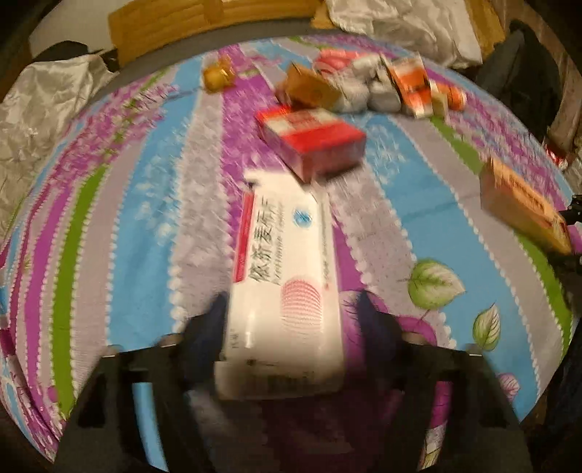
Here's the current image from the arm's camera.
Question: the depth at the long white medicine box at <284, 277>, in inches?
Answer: 4.0 in

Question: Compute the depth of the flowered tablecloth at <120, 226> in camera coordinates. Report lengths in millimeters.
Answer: 154 mm

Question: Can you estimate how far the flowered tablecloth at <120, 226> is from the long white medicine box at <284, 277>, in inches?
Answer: 6.3 in

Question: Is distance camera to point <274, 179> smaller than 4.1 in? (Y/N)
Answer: N

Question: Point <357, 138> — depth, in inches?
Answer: 5.7 in

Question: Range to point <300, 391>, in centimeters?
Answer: 8.2 cm

